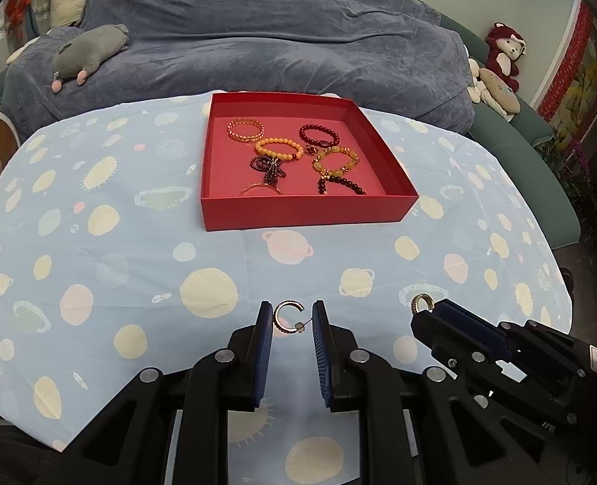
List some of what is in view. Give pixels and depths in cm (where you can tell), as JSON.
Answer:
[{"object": "grey plush toy", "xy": [86, 54]}, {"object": "hoop earring", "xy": [288, 319]}, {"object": "red open box", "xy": [303, 212], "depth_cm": 25.7}, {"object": "blue-covered sofa", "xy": [271, 46], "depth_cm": 78.6}]

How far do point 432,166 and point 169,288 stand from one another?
18.44 inches

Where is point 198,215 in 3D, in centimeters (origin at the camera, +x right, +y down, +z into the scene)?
(-11.0, -3.0, 26.3)

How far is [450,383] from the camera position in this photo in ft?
0.20

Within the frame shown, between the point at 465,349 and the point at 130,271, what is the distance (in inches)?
10.91

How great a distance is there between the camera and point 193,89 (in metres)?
0.70

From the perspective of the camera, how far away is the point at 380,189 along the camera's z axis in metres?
0.34

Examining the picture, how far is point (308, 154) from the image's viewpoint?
13.88 inches

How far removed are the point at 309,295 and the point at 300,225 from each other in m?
0.08

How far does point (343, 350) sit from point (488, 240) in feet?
1.31

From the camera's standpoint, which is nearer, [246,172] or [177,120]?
[246,172]

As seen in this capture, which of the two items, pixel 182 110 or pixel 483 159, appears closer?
pixel 182 110

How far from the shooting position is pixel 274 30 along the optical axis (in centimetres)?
87.2

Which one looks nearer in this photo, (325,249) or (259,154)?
(325,249)

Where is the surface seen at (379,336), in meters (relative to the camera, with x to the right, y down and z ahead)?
(0.079, 0.091, 0.225)

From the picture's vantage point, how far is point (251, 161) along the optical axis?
1.063 ft

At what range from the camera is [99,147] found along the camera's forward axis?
29.8 cm

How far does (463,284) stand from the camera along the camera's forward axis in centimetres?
27.9
